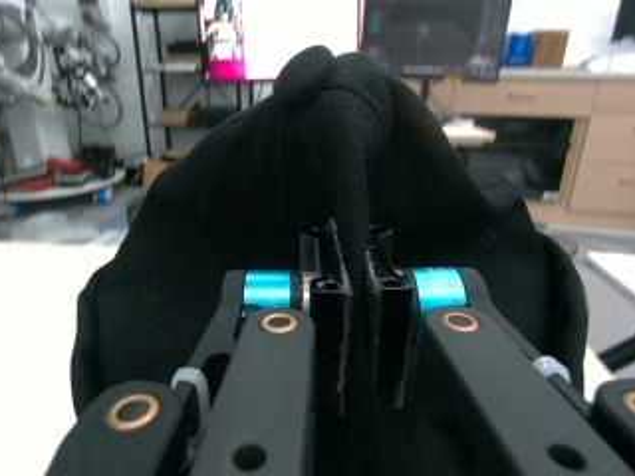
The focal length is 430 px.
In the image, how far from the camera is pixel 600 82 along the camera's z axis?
7.716 feet

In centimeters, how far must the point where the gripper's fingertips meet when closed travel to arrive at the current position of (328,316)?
2.8

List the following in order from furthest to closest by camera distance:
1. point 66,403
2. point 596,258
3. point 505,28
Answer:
1. point 596,258
2. point 505,28
3. point 66,403

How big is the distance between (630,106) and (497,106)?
0.67 metres

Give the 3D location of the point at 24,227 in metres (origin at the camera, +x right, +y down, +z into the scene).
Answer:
(-1.619, -0.060, 2.299)

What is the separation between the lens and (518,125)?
2.58m

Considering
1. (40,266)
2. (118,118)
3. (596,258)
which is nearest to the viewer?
(40,266)

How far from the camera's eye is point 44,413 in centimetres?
29.0

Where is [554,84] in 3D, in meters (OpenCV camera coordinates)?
(1.279, -0.832, 2.375)

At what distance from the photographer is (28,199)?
2.50m

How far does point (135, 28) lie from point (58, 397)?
327.0 cm

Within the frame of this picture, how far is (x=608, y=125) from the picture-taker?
242.7 cm

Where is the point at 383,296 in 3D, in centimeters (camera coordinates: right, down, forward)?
(1.3, 1.1, 8.6)

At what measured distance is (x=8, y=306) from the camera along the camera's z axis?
16.28 inches

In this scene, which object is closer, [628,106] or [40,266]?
[40,266]

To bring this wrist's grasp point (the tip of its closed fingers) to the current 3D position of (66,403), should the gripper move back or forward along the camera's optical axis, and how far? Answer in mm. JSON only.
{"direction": "forward", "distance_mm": 186}

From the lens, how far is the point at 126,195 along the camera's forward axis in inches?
115.31

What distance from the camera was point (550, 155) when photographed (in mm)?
2622

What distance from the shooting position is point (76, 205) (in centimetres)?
268.6

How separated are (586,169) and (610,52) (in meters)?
0.74

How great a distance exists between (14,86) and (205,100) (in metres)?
1.27

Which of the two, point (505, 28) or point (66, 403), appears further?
point (505, 28)

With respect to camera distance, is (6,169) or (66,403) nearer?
(66,403)

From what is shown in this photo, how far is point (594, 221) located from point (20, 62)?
356.4cm

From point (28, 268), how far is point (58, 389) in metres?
0.24

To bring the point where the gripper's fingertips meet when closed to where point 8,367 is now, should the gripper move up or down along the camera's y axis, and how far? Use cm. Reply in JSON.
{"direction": "down", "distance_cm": 9.7}

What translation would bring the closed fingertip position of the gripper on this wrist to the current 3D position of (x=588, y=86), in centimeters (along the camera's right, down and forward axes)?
(144.6, -82.1, 225.0)
